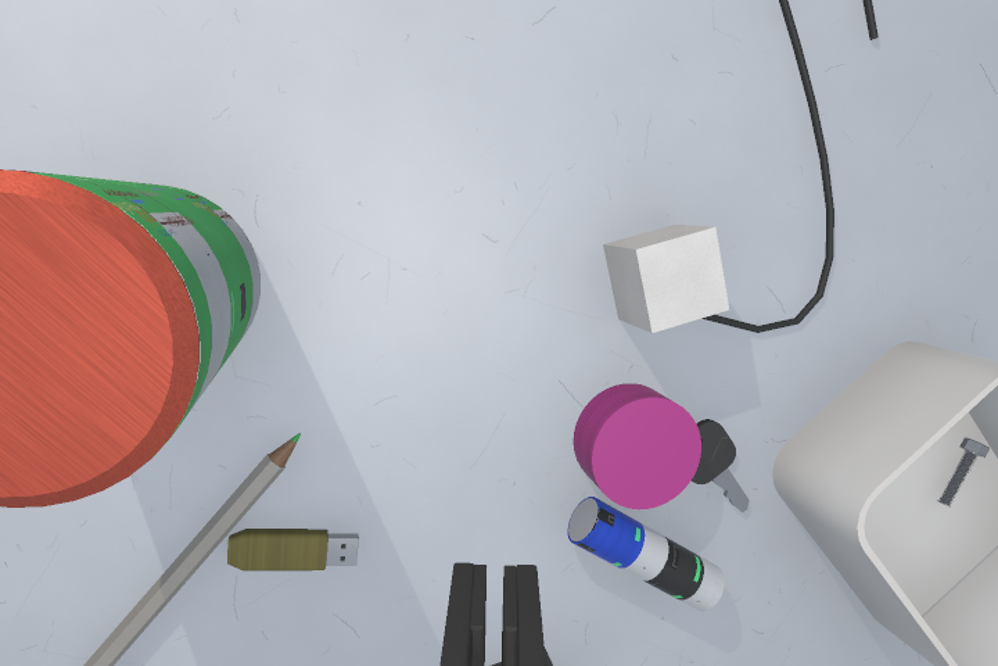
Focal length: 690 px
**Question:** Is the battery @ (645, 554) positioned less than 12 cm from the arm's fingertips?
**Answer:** No

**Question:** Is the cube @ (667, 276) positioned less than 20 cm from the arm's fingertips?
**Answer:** Yes

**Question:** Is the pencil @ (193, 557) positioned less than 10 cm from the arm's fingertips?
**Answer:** No

